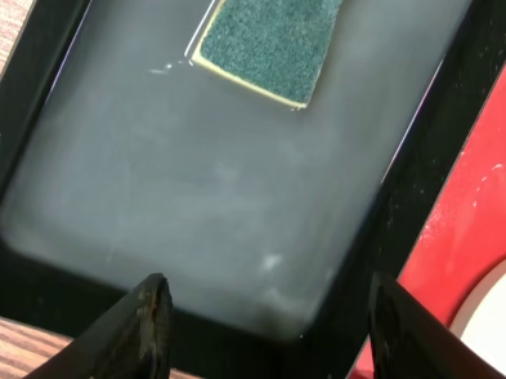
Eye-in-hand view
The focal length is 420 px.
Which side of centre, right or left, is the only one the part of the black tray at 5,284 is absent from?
right
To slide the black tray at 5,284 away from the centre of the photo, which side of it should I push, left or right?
right
